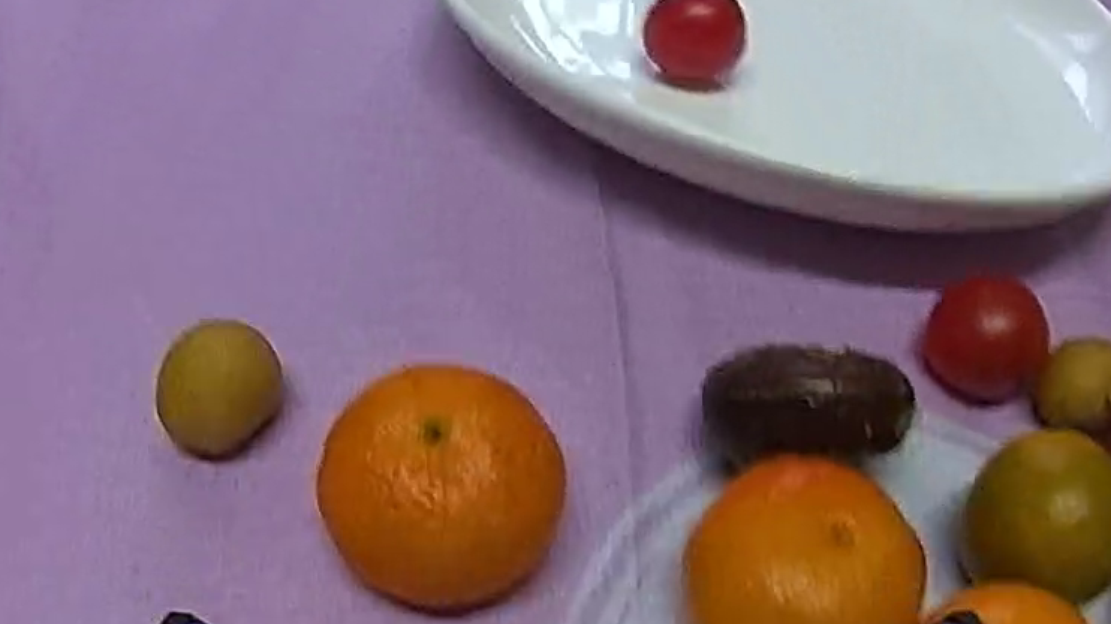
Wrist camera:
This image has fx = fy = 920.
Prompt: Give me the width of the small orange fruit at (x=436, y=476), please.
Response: I'd put it at 4.3 cm.

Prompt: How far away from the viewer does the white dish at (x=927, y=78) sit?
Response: About 29.3 cm from the camera.

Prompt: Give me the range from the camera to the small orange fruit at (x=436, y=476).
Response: 15.2 cm or so.

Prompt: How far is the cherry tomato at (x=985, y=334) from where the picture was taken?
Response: Roughly 19.7 cm.

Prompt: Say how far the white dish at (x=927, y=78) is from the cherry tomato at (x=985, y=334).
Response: That's roughly 13.7 cm.

